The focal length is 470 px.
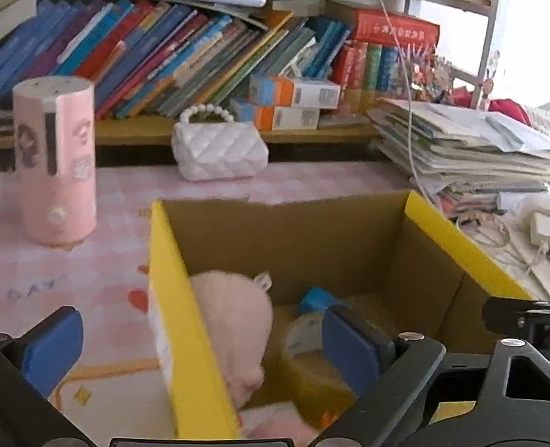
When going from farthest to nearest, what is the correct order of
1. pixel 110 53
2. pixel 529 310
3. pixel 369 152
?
pixel 369 152 → pixel 110 53 → pixel 529 310

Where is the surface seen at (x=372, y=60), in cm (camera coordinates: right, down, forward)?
(19.7, -31.3, 85.7)

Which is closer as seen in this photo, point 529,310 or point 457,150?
point 529,310

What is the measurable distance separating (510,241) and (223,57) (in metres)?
0.515

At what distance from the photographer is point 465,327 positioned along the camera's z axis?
1.163 ft

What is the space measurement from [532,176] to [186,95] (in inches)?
22.70

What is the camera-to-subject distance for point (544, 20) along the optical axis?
1.227 metres

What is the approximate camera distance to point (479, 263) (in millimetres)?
341

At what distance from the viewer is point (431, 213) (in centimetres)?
39.3

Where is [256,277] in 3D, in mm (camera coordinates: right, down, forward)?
(-15, 44, 380)

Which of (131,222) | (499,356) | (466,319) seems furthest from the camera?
(131,222)

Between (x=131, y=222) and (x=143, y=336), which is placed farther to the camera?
(x=131, y=222)

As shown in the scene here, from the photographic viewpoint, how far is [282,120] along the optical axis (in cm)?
73.7

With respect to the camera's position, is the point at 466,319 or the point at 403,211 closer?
the point at 466,319

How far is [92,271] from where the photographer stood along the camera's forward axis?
1.387 ft

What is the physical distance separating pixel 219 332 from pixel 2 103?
0.516 m

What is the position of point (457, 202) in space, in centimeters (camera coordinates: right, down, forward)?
(27.7, -2.9, 66.7)

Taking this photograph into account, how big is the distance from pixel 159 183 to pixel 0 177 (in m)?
0.219

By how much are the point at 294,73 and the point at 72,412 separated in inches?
25.12

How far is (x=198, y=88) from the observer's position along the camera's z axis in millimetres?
710

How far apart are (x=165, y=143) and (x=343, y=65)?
34.8 cm

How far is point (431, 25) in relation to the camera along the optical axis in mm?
856

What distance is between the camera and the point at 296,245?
1.291ft
